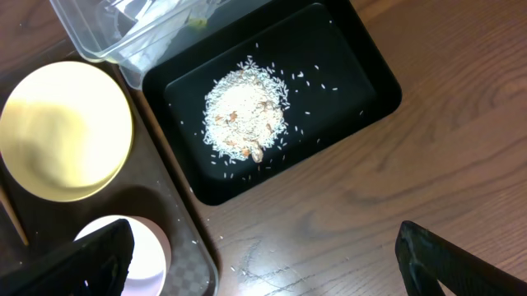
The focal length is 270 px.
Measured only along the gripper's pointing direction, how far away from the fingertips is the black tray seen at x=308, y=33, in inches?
about 12.3 in
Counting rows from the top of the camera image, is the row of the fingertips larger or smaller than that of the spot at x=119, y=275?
smaller
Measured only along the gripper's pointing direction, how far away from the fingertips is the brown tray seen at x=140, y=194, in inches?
about 8.9 in
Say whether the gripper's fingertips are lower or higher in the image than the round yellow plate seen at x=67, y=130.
lower
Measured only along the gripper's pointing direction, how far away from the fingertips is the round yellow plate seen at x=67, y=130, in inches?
about 10.7 in
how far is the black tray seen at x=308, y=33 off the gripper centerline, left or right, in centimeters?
right 6.0 cm
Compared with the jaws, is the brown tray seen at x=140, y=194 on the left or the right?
left
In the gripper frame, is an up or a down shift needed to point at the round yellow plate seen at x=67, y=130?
down
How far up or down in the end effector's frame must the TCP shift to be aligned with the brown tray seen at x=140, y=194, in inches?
down 5.4 in
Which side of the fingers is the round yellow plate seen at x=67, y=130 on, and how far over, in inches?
left 10.7 in
